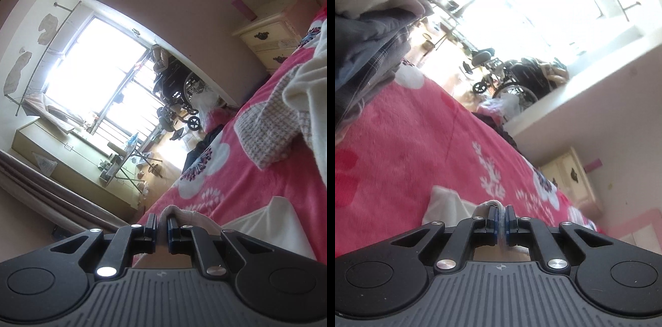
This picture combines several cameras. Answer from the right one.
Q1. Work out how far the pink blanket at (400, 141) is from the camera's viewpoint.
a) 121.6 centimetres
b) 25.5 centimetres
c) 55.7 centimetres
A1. b

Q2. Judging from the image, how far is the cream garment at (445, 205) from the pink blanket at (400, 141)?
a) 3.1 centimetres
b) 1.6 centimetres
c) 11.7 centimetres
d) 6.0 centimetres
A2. c

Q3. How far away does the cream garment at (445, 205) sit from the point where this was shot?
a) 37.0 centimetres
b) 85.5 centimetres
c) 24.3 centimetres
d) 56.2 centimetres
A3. c

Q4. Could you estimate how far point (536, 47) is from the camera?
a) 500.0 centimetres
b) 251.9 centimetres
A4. b

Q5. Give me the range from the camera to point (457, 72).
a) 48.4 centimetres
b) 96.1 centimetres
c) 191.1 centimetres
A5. c

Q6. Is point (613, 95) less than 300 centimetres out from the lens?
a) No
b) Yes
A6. b

